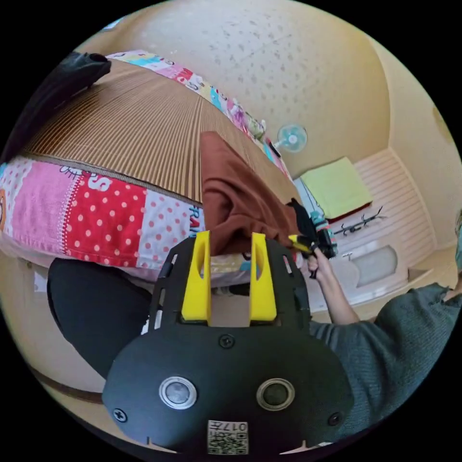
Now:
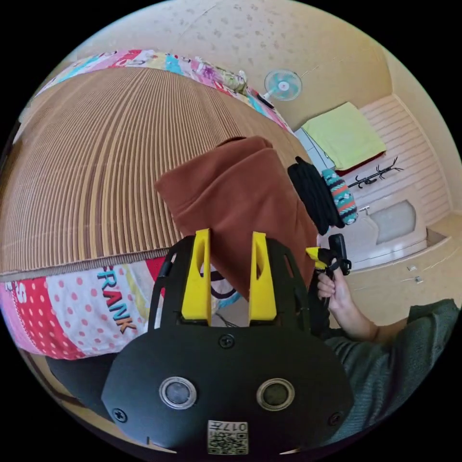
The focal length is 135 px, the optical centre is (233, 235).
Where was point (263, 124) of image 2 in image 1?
[271, 170]
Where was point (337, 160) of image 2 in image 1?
[326, 209]
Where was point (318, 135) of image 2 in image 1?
[313, 186]
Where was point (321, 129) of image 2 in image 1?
[317, 181]
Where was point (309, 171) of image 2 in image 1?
[300, 210]
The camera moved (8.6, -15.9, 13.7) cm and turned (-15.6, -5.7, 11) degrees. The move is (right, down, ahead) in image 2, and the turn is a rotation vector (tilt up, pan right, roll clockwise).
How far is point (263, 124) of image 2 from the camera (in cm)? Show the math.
In image 1: (271, 170)
Lens distortion: too large to triangulate
Estimated depth ~ 66.0 cm
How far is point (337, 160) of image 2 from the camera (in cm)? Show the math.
In image 1: (326, 209)
Lens distortion: too large to triangulate
Estimated depth ~ 151.3 cm
